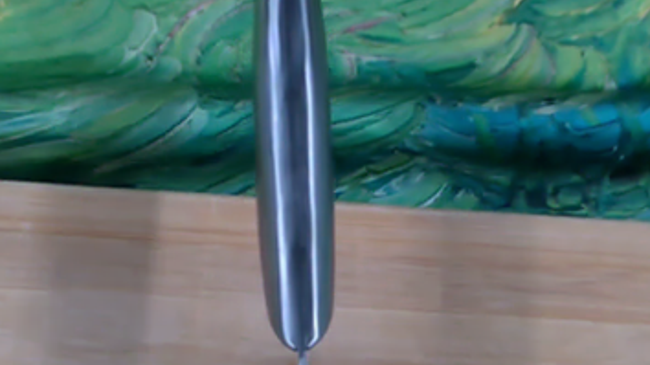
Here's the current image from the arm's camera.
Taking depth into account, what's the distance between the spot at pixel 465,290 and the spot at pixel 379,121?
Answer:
The direct distance between the spot at pixel 465,290 and the spot at pixel 379,121 works out to 7.1 centimeters.
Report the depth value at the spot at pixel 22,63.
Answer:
The spot at pixel 22,63 appears at a camera distance of 32.4 centimeters.
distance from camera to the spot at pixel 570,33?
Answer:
The camera's distance to the spot at pixel 570,33 comes out to 35.6 centimeters.
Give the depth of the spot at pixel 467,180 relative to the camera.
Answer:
Along the camera's viewing axis, the spot at pixel 467,180 is 32.7 centimeters out.
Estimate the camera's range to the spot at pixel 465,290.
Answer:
From where the picture was taken, the spot at pixel 465,290 is about 30.8 centimeters away.
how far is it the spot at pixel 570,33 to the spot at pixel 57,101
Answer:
The actual distance between the spot at pixel 570,33 and the spot at pixel 57,101 is close to 20.9 centimeters.
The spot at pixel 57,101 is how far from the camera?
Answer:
The camera sees the spot at pixel 57,101 at a depth of 30.5 centimeters.
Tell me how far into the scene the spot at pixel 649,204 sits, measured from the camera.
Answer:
Measured from the camera, the spot at pixel 649,204 is 33.5 centimeters away.
